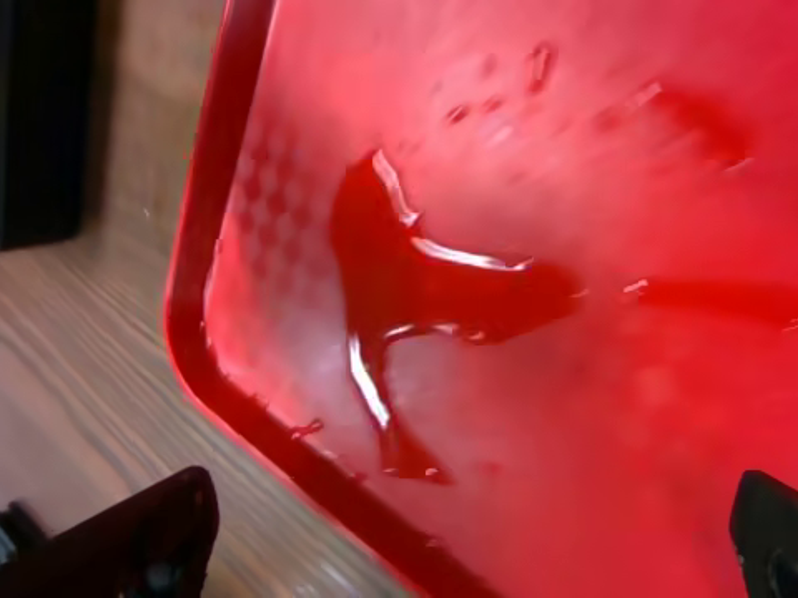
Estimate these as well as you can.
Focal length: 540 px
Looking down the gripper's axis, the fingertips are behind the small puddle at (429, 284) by 129mm.
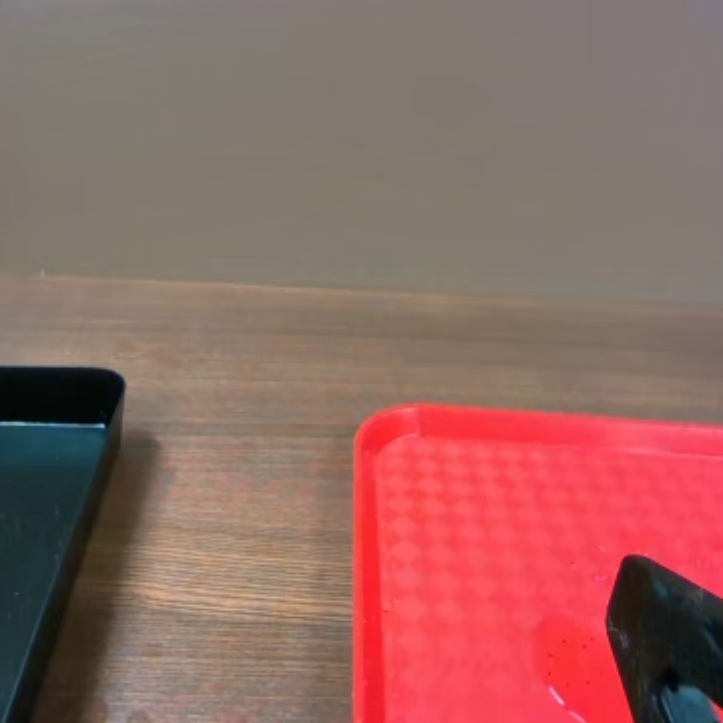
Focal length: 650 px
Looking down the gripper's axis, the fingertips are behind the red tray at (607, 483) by 239mm.
